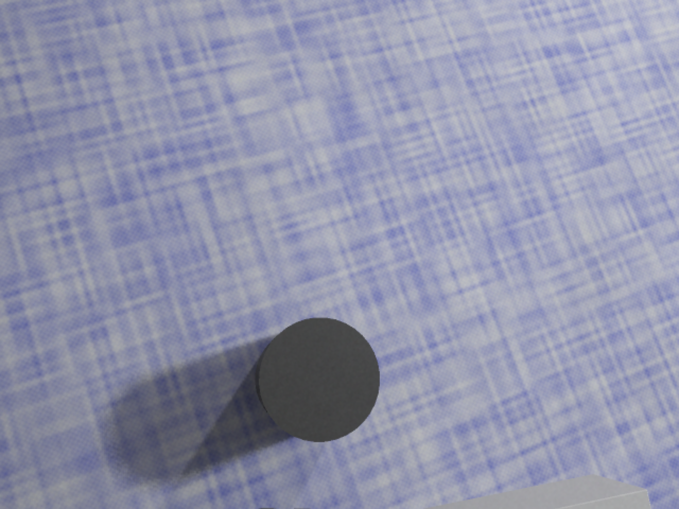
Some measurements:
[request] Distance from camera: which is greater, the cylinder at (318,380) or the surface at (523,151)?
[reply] surface at (523,151)
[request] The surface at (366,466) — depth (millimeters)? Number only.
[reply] 251
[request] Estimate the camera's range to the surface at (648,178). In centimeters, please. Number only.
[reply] 30.4
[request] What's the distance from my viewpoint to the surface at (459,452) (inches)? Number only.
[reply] 10.2
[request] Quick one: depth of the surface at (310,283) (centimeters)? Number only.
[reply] 26.3
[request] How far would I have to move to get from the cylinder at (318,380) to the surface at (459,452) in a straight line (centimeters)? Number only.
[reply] 9.0
